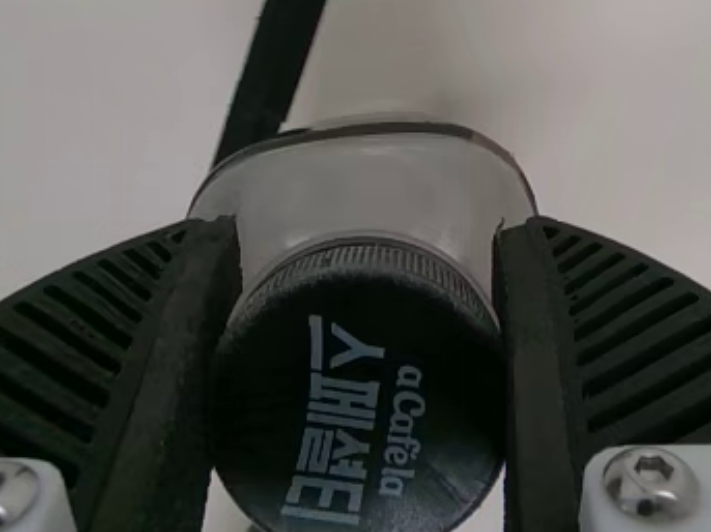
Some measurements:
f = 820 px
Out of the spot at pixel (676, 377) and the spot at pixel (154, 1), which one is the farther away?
It would be the spot at pixel (154, 1).
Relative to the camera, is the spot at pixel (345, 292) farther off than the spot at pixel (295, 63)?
no
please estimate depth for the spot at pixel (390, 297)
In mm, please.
About 98 millimetres from the camera.
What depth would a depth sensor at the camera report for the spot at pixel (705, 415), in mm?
78 millimetres or so.
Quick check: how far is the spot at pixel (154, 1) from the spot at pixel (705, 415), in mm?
Around 242 millimetres.
